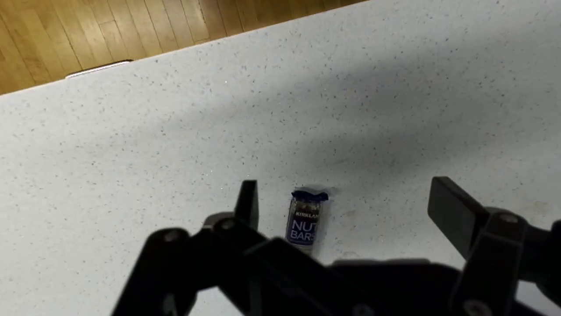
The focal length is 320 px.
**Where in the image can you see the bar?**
(303, 222)

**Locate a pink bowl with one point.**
pink bowl not found

